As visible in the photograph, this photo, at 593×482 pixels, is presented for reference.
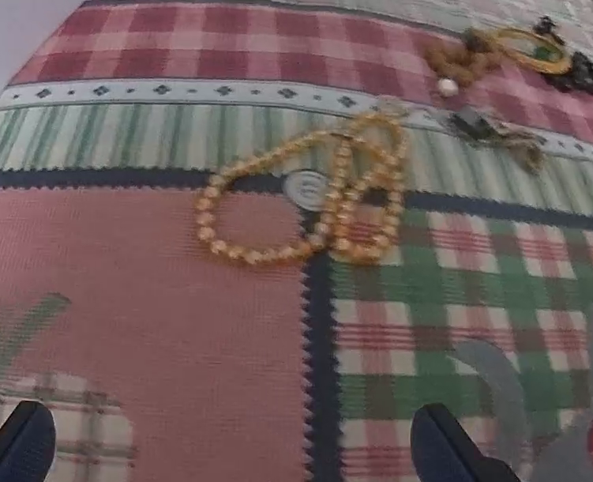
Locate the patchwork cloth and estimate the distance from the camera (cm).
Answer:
(155, 353), 16.5 cm

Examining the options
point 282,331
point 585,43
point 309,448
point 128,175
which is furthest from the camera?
point 585,43

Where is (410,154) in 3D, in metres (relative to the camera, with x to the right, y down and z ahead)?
(0.059, -0.045, 0.245)

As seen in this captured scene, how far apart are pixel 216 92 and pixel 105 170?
0.244 ft

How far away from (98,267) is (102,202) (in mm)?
32

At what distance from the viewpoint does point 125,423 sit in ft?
0.486

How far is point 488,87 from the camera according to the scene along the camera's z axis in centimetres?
29.7

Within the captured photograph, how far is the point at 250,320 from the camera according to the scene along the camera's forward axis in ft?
0.587

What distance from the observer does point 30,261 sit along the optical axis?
0.573ft

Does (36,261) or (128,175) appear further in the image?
(128,175)

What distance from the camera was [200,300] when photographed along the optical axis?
0.179 metres

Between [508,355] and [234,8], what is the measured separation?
0.262m

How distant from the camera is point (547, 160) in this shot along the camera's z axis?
268 millimetres

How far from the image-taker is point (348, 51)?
28.5 centimetres

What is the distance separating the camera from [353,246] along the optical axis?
0.200 meters

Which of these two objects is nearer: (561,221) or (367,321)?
(367,321)

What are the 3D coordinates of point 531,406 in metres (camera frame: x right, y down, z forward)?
(0.100, 0.066, 0.179)

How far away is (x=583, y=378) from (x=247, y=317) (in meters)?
0.156
